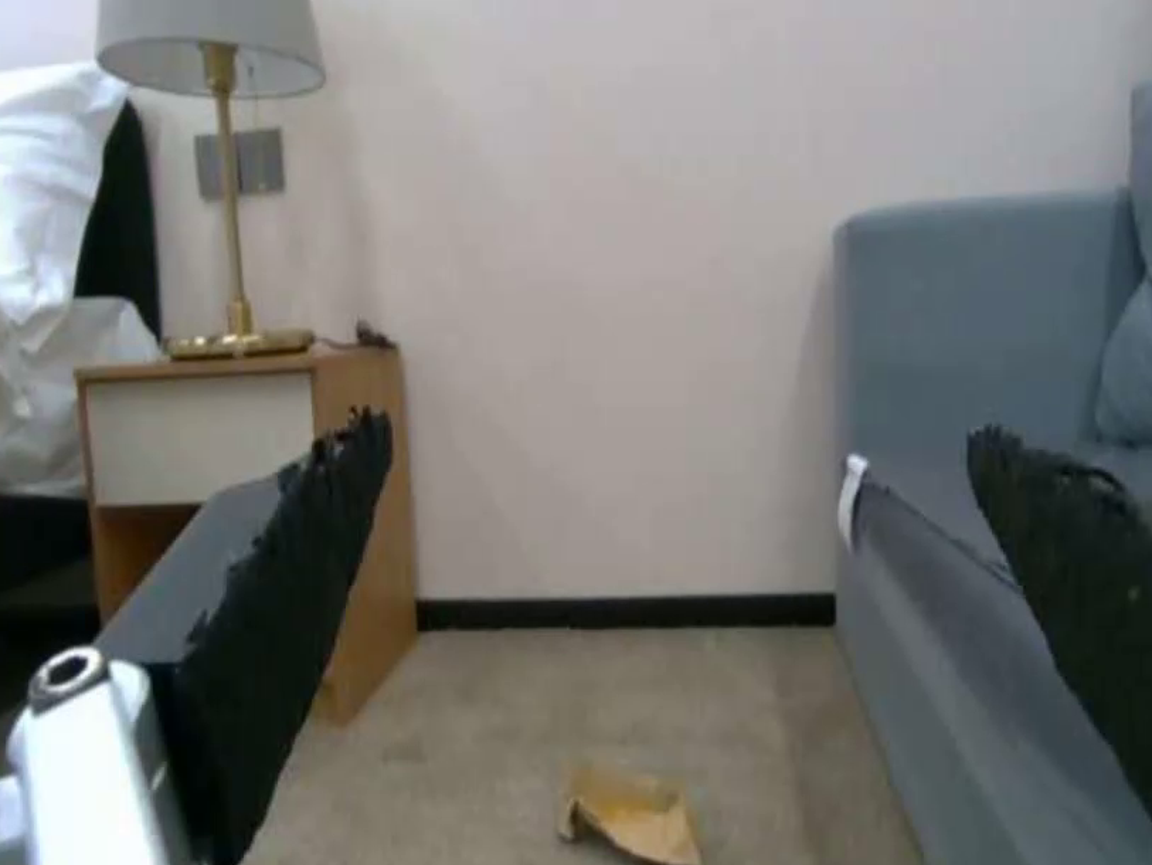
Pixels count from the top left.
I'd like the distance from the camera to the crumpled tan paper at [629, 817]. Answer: 80.1 cm
